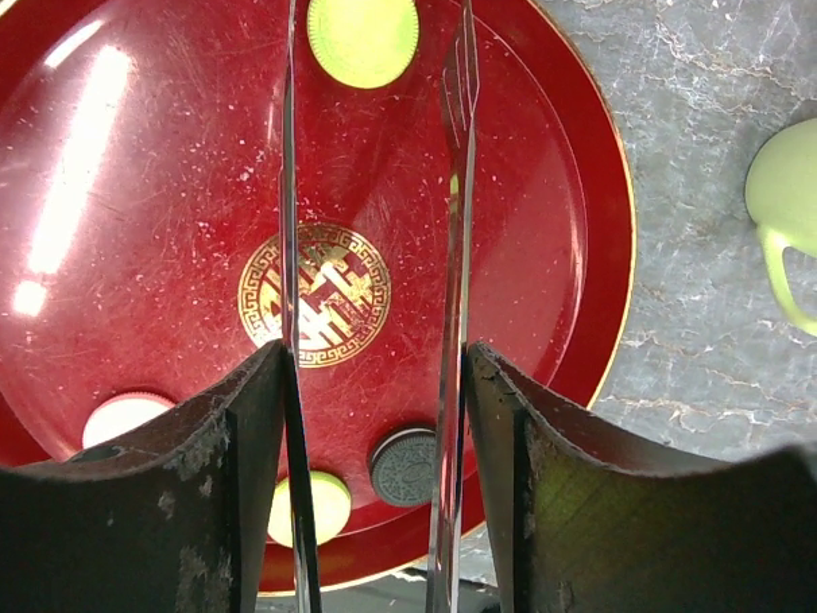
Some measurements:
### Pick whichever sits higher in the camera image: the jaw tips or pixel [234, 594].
In the camera image, the jaw tips appear higher than pixel [234, 594].

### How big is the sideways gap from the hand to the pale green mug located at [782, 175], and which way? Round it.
For the fingers to line up with the pale green mug, the hand should shift 21 centimeters right.

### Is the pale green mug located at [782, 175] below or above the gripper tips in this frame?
The pale green mug located at [782, 175] appears above the gripper tips in the frame.

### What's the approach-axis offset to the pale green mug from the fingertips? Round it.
The gripper's remaining advance to be level with the pale green mug is 13 centimeters.

